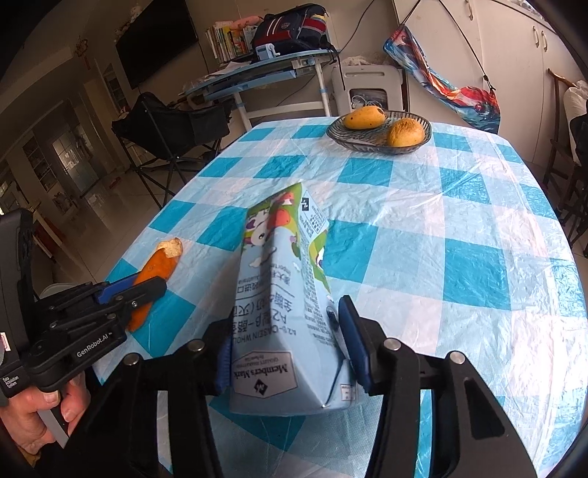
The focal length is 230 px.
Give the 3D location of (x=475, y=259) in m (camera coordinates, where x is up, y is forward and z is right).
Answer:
(-0.009, 0.123, 0.129)

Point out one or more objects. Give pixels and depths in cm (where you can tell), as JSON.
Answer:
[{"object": "light blue milk carton", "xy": [283, 309], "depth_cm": 8.4}, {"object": "glass bowl", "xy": [379, 145]}]

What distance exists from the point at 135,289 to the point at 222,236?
9.4cm

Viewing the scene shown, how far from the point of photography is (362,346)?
3.00 inches

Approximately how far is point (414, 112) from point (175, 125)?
1.108 meters

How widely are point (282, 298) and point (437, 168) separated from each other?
226 mm

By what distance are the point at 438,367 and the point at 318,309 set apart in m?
0.058

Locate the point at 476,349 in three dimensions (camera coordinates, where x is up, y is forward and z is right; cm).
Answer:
(-5.7, 8.6, 10.2)

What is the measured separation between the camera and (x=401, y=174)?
0.208m

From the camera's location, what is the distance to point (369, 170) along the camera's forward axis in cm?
22.4

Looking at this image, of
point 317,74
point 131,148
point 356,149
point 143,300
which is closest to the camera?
point 143,300

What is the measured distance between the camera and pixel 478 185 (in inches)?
6.62

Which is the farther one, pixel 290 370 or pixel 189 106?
pixel 189 106

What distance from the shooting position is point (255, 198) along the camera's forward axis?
0.234m

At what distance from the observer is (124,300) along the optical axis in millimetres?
126

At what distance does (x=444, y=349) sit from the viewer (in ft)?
0.310

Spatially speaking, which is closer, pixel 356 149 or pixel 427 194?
pixel 427 194

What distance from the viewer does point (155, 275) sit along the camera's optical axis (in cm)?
16.3
